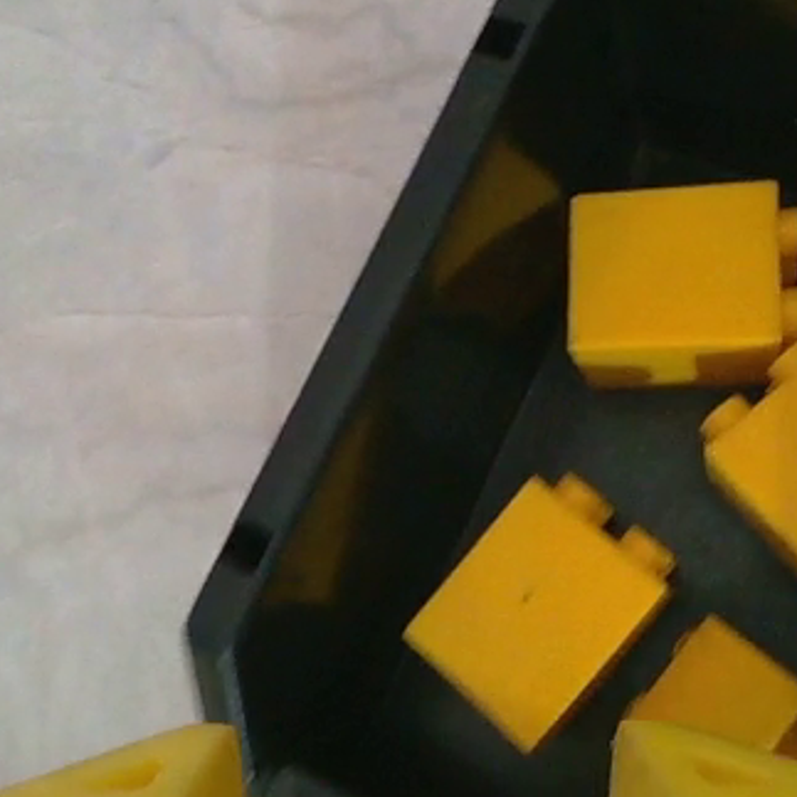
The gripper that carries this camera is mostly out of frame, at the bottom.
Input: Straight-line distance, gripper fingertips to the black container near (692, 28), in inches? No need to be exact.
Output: 6 inches
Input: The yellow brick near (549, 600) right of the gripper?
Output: Yep
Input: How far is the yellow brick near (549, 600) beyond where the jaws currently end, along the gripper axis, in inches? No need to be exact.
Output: 3 inches
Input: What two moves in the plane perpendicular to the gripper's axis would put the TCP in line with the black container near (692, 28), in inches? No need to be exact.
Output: Right 2 inches, up 2 inches
